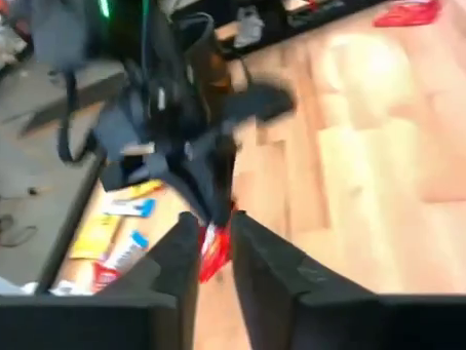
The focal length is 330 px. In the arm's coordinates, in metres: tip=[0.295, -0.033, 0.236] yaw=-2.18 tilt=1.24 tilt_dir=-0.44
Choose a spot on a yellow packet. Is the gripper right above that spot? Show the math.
Yellow packet: pixel (91, 246)
Where the gripper would land: below the image
Gap right in the image: about -0.290 m
Gap up in the image: about 0.236 m
Image right, in the arm's axes = (cos(yaw), sin(yaw)) = (cos(-2.18), sin(-2.18)) = (-0.572, -0.820)
Image up, in the arm's axes = (-sin(yaw), cos(yaw)) = (0.820, -0.572)
Move = gap right * image right + gap up * image up = -0.290 * (-0.572, -0.820) + 0.236 * (0.820, -0.572) = (0.359, 0.103) m
Target = tip + move = (0.295, -0.033) + (0.359, 0.103) = (0.654, 0.070) m
Distance to move = sqrt(0.359^2 + 0.103^2) = 0.373 m
Lined up (within 0.02 m)? 0.373 >= 0.02, so no
